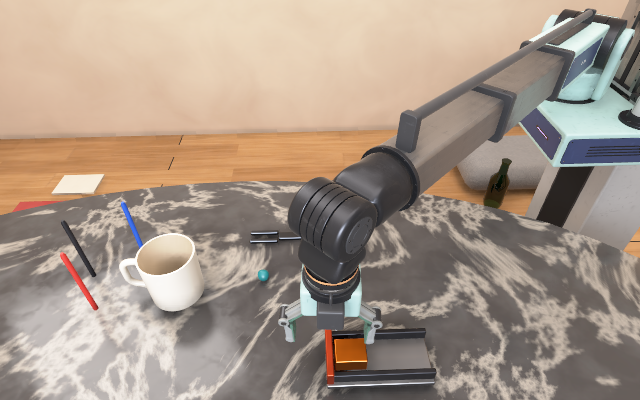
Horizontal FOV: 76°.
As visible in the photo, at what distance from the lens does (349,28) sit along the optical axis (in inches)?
87.04

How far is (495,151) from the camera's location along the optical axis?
2.18 meters

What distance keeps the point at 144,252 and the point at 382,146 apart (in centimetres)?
42.5

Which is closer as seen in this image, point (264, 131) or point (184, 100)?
point (184, 100)

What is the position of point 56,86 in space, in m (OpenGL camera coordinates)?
(-1.530, 0.659, -2.369)

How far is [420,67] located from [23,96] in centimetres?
233.5

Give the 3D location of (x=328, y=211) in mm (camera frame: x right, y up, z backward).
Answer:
(8, -11, -389)

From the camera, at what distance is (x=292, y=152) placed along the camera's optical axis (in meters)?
2.44

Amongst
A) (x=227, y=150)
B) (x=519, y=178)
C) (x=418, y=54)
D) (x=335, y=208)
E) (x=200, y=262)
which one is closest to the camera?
(x=335, y=208)

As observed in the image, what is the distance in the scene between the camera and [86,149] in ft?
8.16

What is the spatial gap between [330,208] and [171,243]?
1.296 ft

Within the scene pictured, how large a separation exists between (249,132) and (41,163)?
3.987ft

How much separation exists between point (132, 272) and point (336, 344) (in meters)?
0.40

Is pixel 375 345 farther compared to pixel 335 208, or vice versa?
pixel 375 345

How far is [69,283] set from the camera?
0.71 metres

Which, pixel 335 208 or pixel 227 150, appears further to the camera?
pixel 227 150

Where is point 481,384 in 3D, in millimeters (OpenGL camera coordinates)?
(227, -259, -573)

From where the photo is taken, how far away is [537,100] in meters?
0.72

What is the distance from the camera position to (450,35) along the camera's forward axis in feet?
7.39

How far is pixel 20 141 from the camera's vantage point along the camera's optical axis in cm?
256.2

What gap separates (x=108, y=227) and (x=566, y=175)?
4.238 feet

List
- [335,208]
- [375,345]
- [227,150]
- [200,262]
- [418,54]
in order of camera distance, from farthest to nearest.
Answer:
[227,150]
[418,54]
[200,262]
[375,345]
[335,208]

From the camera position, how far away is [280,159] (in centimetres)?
238.8
